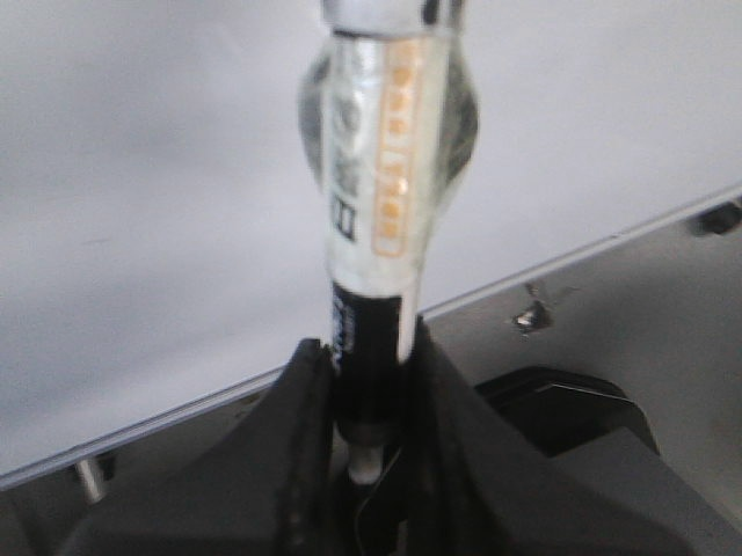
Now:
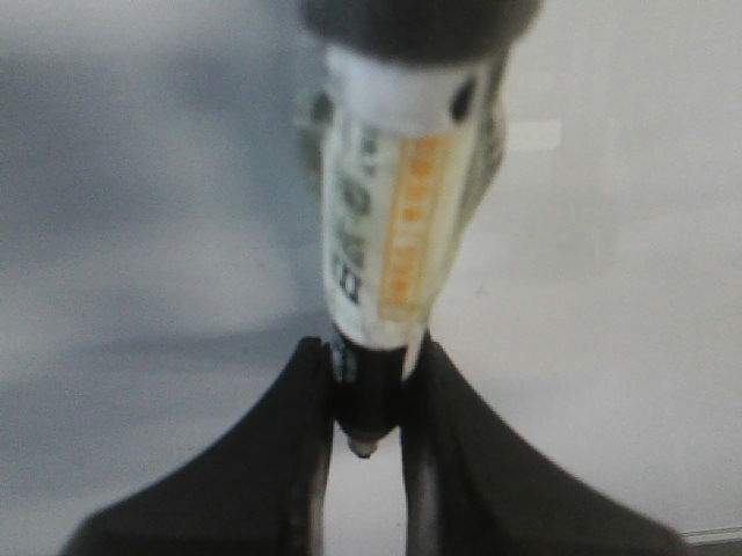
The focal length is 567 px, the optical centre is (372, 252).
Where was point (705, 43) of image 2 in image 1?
out of view
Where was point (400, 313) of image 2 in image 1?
moved
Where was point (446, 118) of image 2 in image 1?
moved
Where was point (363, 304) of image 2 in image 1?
moved
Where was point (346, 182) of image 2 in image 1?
moved
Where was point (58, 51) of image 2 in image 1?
out of view
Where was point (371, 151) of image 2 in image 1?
moved
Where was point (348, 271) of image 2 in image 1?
moved
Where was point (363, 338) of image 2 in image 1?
moved
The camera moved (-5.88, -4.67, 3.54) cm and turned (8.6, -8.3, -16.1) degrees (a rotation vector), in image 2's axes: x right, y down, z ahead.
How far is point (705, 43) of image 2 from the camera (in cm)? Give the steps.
Match in image 1: out of view, so can't triangulate
Estimated depth ≈ 11.5 cm
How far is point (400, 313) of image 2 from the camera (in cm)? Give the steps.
Match in image 1: it moved, so can't triangulate
Estimated depth ≈ 8.8 cm
